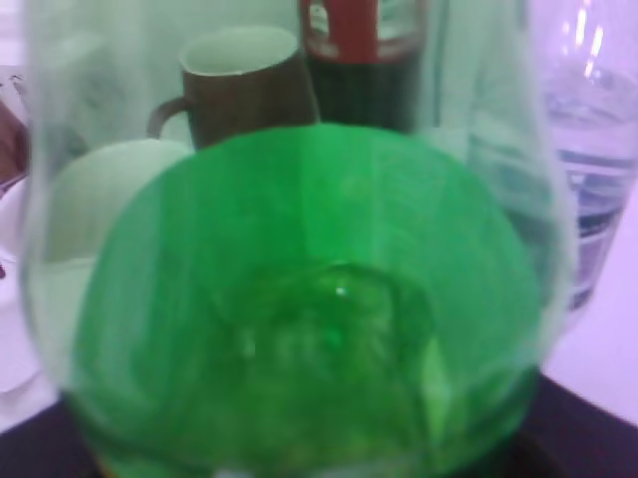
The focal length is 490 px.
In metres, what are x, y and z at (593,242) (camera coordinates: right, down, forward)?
(0.101, 0.008, 0.183)

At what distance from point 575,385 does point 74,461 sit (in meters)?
0.170

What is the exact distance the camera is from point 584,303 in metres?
0.198

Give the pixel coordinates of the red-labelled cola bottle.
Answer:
(365,31)

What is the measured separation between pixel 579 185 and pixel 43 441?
0.177 metres

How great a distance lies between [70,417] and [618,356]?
183 mm

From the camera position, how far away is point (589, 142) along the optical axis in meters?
0.182

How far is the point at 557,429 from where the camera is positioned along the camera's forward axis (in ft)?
0.209

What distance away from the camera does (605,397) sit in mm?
170

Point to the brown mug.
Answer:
(238,75)

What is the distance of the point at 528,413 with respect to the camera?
0.226 feet

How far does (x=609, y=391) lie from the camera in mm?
171

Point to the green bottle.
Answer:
(298, 299)

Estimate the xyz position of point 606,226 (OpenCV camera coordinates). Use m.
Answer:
(0.104, 0.002, 0.179)

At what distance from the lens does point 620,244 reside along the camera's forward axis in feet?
0.720

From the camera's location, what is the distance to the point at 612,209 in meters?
0.177

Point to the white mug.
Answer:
(85, 194)
